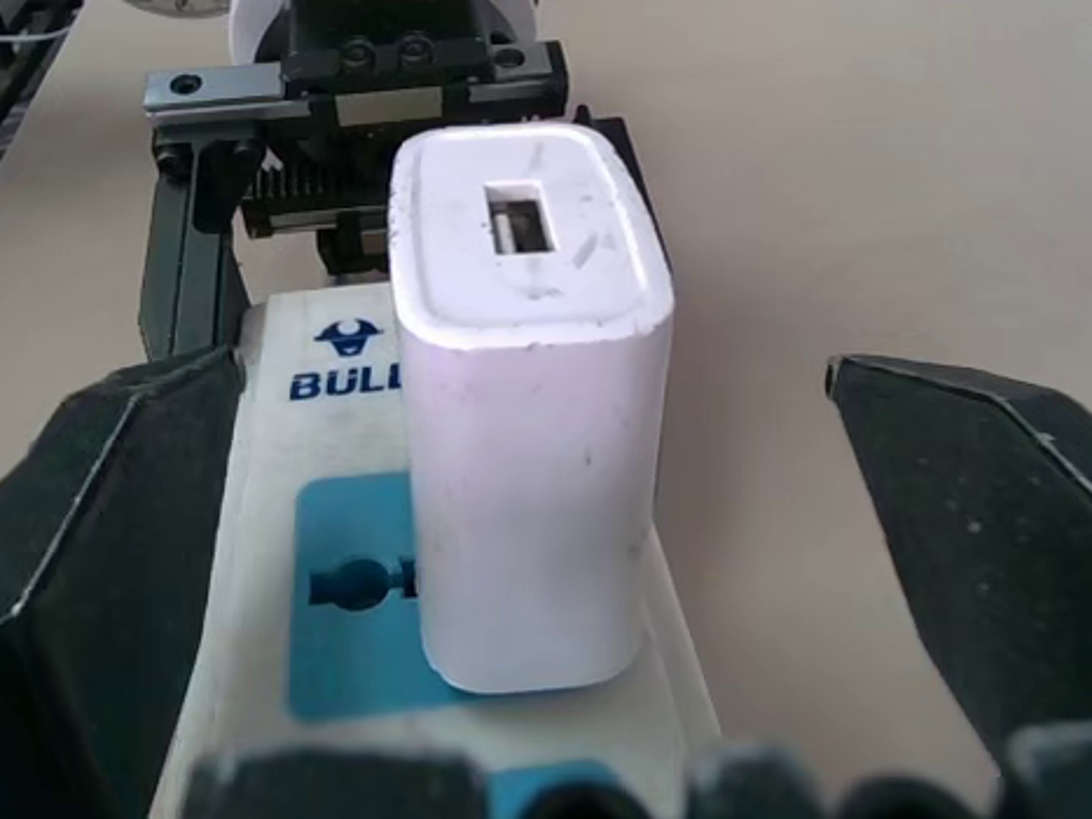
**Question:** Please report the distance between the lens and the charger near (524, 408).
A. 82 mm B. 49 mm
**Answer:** A. 82 mm

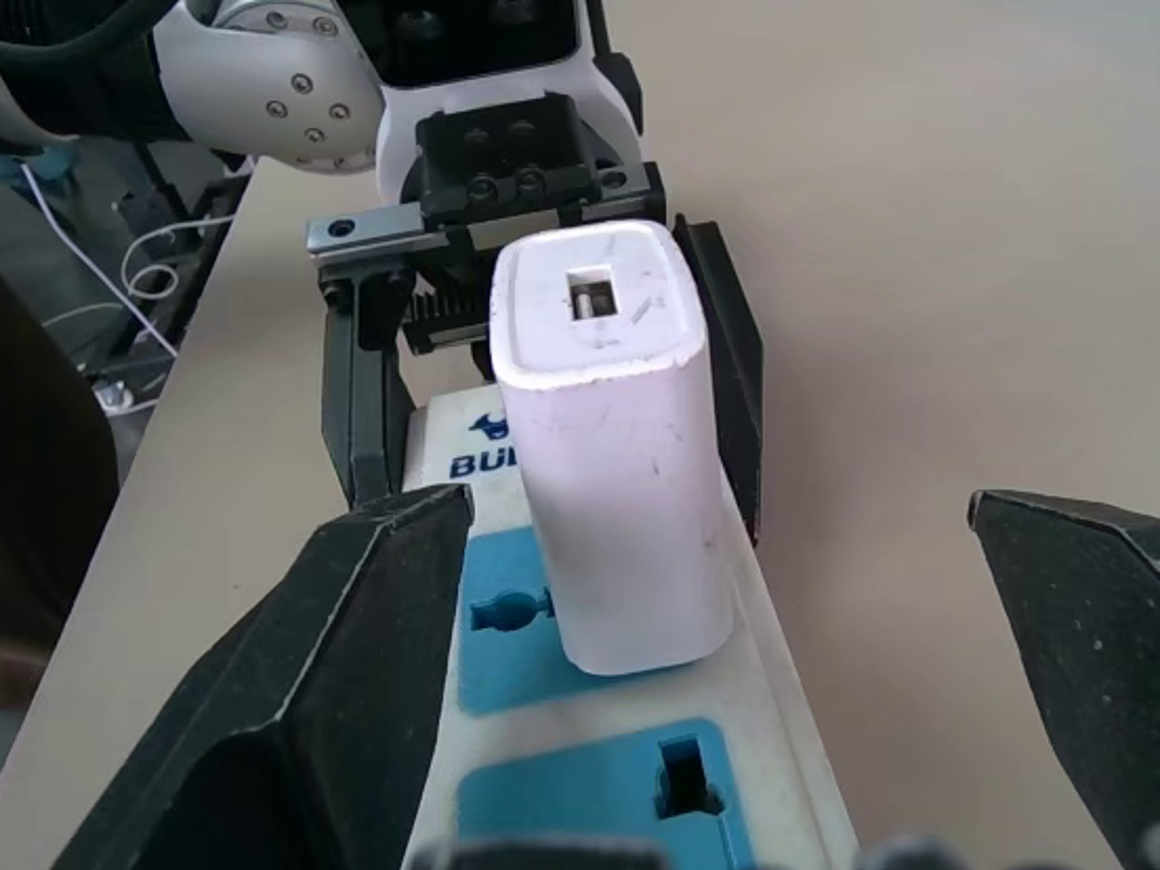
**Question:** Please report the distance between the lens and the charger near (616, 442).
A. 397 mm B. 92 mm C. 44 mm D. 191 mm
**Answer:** B. 92 mm

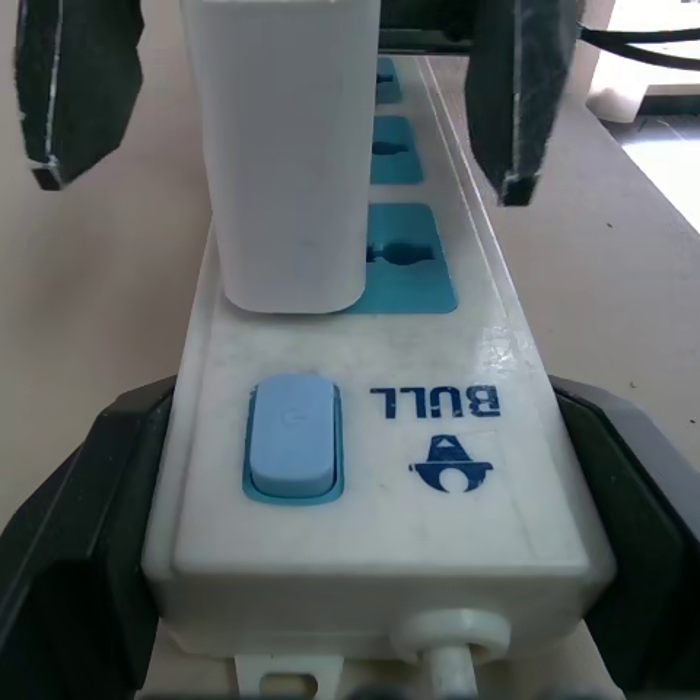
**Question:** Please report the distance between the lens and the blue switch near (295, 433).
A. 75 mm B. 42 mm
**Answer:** A. 75 mm

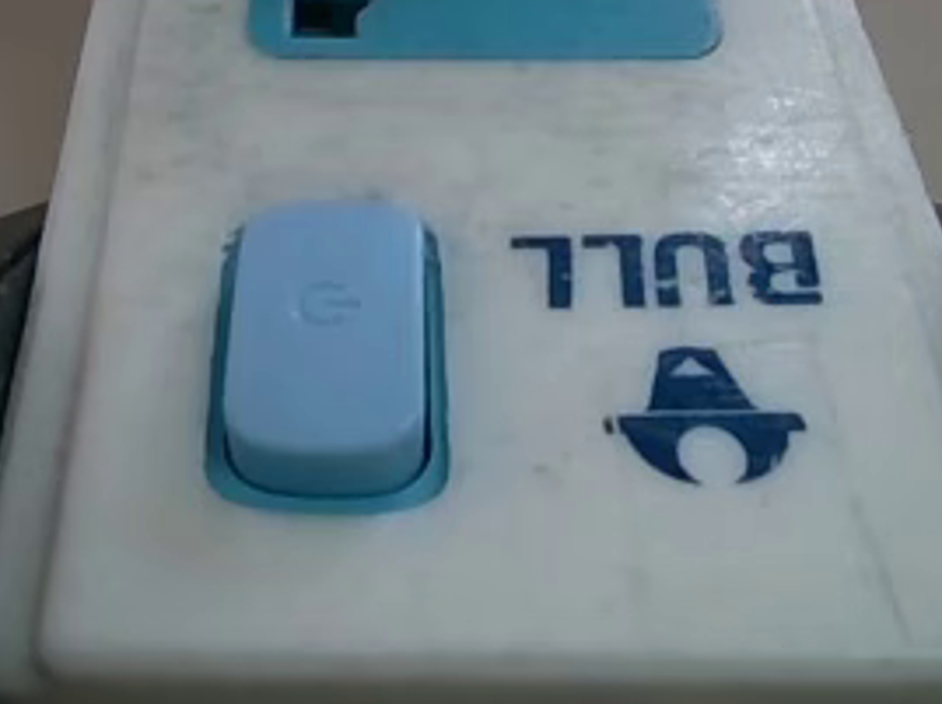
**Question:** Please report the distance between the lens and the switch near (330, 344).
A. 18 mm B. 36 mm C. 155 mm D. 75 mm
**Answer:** D. 75 mm

